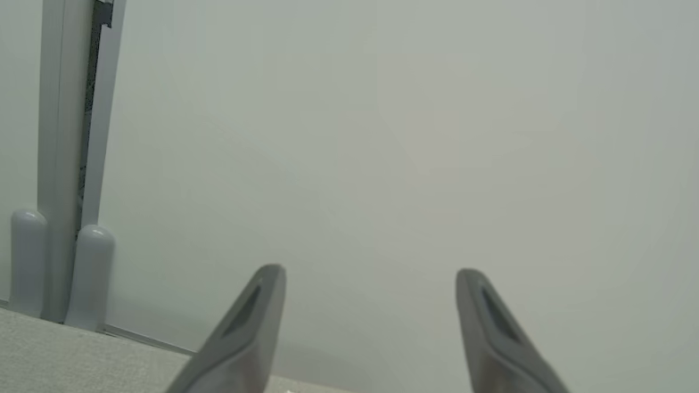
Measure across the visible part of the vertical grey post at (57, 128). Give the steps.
True size ~ 4.3 cm
Edge pixels: (38, 128), (83, 130)
Size in pixels = sqrt((83 - 38)**2 + (130 - 128)**2) = 45 px
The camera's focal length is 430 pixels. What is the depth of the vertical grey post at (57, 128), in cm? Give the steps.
Distance from the camera = focal length * true size / size in pixels = 430 * 4.3 / 45 = 41.1 cm
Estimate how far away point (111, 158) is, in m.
0.446
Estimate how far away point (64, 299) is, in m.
0.541
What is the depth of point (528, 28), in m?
0.390
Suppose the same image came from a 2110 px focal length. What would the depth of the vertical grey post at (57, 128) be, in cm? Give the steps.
Distance from the camera = focal length * true size / size in pixels = 2110 * 4.3 / 45 = 201.6 cm
